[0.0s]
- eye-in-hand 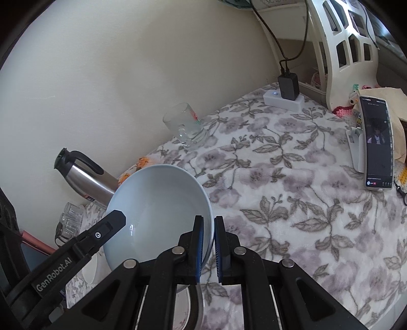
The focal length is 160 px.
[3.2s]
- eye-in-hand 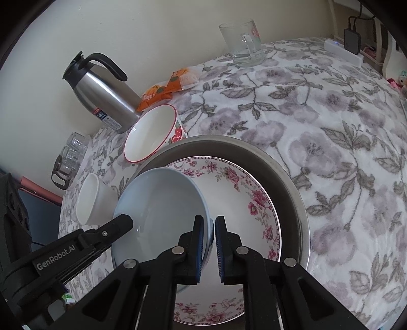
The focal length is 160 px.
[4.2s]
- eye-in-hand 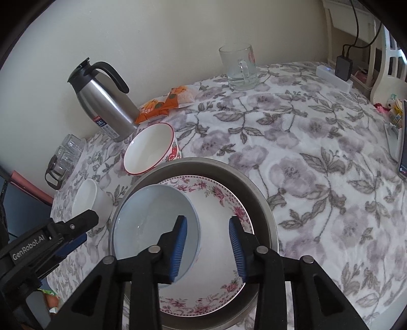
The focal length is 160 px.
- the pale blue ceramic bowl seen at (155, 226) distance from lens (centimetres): 18.6
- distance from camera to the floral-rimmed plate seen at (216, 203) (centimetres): 19.7
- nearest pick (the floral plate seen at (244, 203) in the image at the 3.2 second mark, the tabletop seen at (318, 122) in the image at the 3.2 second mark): floral plate
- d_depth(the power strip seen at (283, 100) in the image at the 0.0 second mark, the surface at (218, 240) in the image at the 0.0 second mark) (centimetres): 24.6
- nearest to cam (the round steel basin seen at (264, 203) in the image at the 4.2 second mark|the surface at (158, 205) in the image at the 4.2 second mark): round steel basin seen at (264, 203) in the image at the 4.2 second mark
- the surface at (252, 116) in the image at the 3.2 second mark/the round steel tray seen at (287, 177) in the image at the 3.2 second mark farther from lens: surface at (252, 116) in the image at the 3.2 second mark
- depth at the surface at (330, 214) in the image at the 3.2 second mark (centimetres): 13.5
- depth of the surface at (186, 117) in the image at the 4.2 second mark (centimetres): 33.7
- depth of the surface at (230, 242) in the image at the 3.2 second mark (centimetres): 8.9
